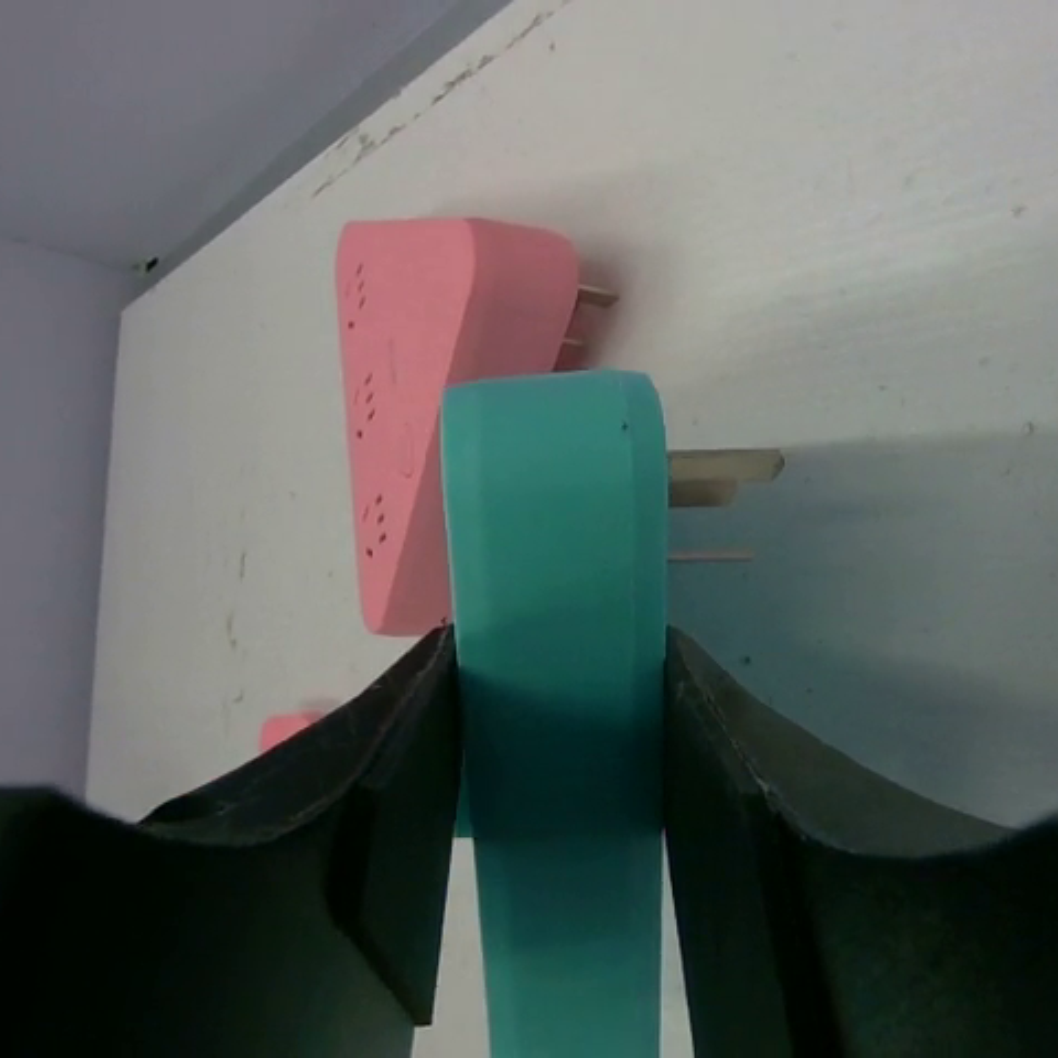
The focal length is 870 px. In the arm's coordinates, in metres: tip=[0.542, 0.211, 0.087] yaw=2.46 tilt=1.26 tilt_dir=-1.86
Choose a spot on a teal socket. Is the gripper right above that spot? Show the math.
Teal socket: pixel (549, 508)
Spot straight below the gripper: (794, 663)
Error right in the image ≈ 0.031 m (measured parallel to the ground, though from here the point appears left of the landing spot)
Error up in the image ≈ 0.015 m
Image right, in the arm's axes = (cos(yaw), sin(yaw)) = (cos(2.46), sin(2.46)) = (-0.777, 0.630)
Image up, in the arm's axes = (-sin(yaw), cos(yaw)) = (-0.630, -0.777)
Move = error right * image right + error up * image up = 0.031 * (-0.777, 0.630) + 0.015 * (-0.630, -0.777) = (-0.034, 0.008) m
Target = tip + move = (0.542, 0.211) + (-0.034, 0.008) = (0.508, 0.219) m
Length of the move = sqrt((-0.034)^2 + 0.008^2) = 0.035 m
Lined up (within 0.02 m)? 0.035 >= 0.02, so no
